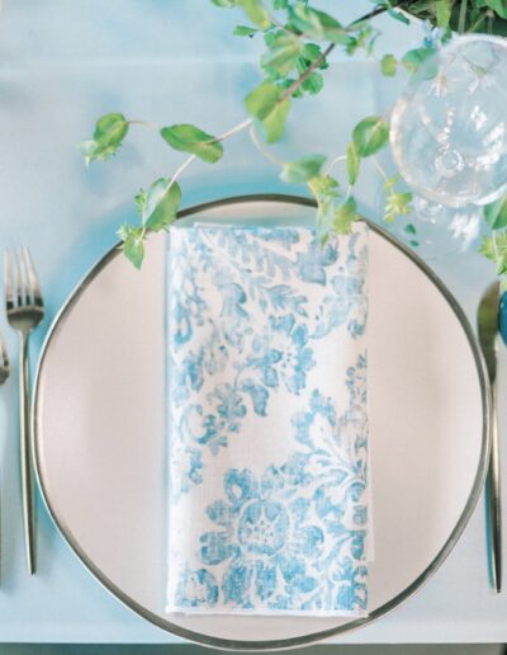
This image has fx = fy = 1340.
* **the knife camera depth (cm):** 93.8
* **depth to the silverware at pixel (23, 324) (cm):** 94.4
* **viewer distance to the folded napkin at pixel (265, 422) (cm):** 91.1
* **camera depth of the white charger plate (cm):** 92.5
